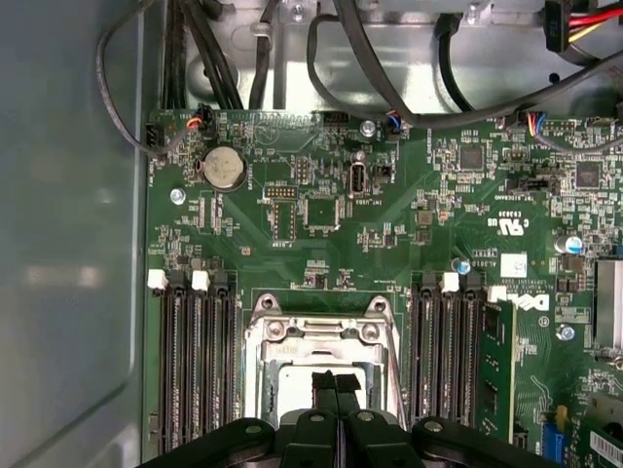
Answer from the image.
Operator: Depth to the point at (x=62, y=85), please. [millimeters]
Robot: It's roughly 134 mm from the lens.
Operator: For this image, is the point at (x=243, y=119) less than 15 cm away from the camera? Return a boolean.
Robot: false
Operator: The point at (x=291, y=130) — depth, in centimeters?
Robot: Somewhere near 19.2 cm.
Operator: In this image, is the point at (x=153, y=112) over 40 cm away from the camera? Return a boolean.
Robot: false
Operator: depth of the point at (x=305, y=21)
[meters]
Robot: The depth is 0.205 m.
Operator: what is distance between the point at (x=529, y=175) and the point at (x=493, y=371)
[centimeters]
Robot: That's roughly 9.7 cm.
